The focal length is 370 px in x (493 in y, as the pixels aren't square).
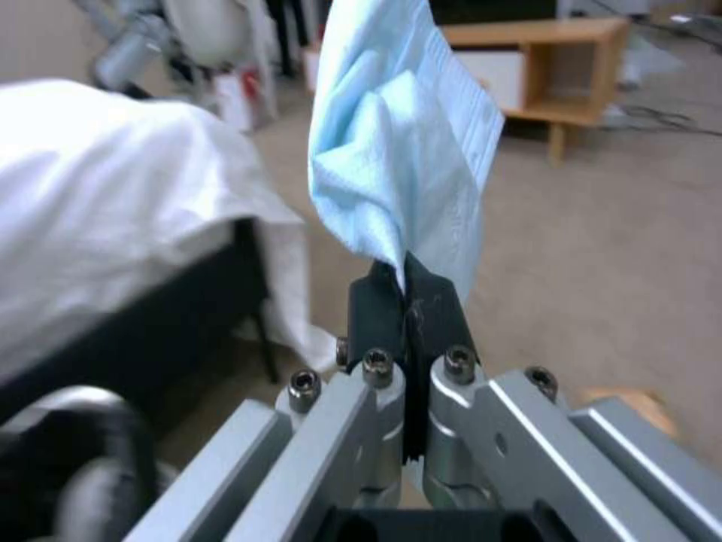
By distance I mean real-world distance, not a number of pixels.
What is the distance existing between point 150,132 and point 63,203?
158mm

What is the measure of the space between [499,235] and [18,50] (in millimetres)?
3717

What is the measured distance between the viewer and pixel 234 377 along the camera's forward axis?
97.4 centimetres

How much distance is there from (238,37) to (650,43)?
10.074ft

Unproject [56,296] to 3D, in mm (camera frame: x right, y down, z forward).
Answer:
(-463, 33, 544)

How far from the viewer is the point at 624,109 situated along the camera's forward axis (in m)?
1.875

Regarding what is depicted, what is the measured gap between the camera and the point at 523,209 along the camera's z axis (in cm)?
134.8

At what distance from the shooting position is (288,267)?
2.750 feet

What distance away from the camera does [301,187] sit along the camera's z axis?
1.787 m

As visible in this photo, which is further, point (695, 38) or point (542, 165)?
point (695, 38)

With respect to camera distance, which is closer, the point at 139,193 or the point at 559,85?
the point at 139,193

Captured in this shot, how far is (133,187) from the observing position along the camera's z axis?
1.979 ft

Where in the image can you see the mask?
[399, 143]

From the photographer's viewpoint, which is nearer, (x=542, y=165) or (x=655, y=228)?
(x=655, y=228)

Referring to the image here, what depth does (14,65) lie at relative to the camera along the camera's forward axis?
111.66 inches

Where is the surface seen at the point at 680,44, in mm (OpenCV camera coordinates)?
(2202, -1161, 2549)

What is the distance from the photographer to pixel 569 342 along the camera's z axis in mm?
886

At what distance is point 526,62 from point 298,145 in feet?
4.327
